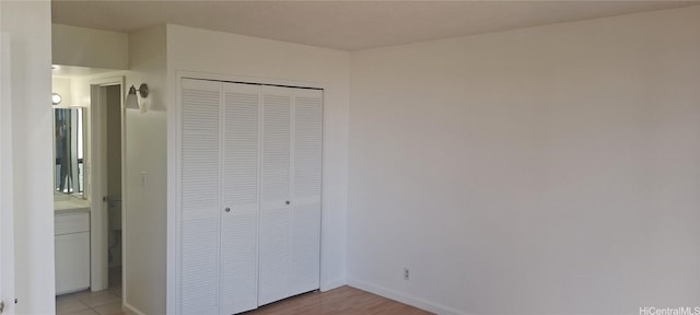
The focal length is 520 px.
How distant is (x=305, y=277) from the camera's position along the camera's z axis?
482cm

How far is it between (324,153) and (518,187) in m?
1.81

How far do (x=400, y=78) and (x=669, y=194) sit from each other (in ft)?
7.35

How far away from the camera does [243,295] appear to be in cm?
432

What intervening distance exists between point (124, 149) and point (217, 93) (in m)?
0.94

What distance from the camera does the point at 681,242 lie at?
3.15 meters

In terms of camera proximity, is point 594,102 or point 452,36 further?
point 452,36

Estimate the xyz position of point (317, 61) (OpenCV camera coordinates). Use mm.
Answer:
(-291, -864, 4707)

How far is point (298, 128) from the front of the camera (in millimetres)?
4625

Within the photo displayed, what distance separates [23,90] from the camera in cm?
239

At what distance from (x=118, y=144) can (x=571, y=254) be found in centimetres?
453

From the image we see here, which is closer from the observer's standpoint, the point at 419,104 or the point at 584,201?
the point at 584,201

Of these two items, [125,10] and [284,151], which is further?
[284,151]

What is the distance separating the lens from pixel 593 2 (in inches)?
118

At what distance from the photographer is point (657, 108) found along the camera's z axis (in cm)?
321

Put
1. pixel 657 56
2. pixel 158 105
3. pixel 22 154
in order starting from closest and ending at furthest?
pixel 22 154 < pixel 657 56 < pixel 158 105

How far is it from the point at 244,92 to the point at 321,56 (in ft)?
2.90

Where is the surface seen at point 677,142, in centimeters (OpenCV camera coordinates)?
(198, -9, 316)

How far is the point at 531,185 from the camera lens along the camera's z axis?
12.4 ft

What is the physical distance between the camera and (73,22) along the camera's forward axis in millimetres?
3711

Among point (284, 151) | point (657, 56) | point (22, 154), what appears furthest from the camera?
point (284, 151)

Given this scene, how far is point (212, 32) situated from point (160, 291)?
1992 mm

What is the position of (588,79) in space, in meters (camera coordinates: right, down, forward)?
(1.59, -0.52, 3.46)
